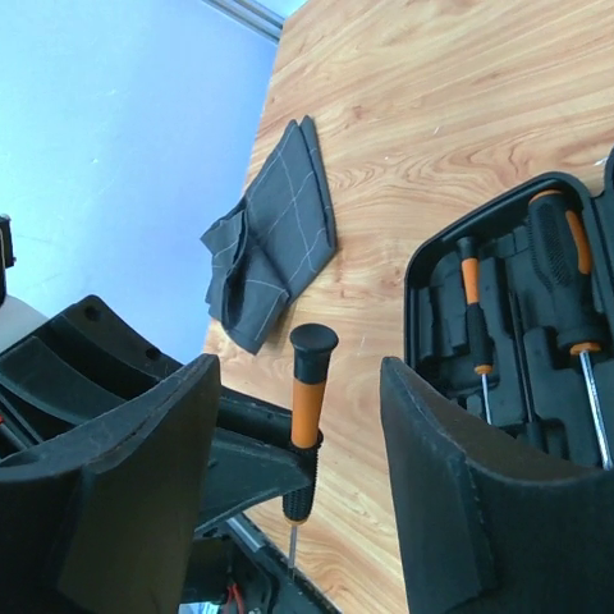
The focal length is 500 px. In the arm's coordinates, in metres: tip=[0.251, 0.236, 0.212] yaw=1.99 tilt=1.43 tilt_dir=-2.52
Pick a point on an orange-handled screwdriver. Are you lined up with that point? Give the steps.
Orange-handled screwdriver: pixel (314, 342)
Going straight down, the gripper lands at: (597, 438)
Offset right in the image ≈ -0.001 m
Offset up in the image ≈ 0.010 m
Image right, in the arm's axes = (cos(yaw), sin(yaw)) = (cos(1.99), sin(1.99)) = (-0.407, 0.913)
Image up, in the arm's axes = (-sin(yaw), cos(yaw)) = (-0.913, -0.407)
Move = offset right × image right + offset up × image up = -0.001 × (-0.407, 0.913) + 0.010 × (-0.913, -0.407) = (-0.009, -0.005) m
New position = tip + move = (0.251, 0.236) + (-0.009, -0.005) = (0.242, 0.231) m
Distance to move = √((-0.009)² + (-0.005)²) = 0.010 m
Lined up (within 0.02 m)? 0.010 < 0.02, so yes
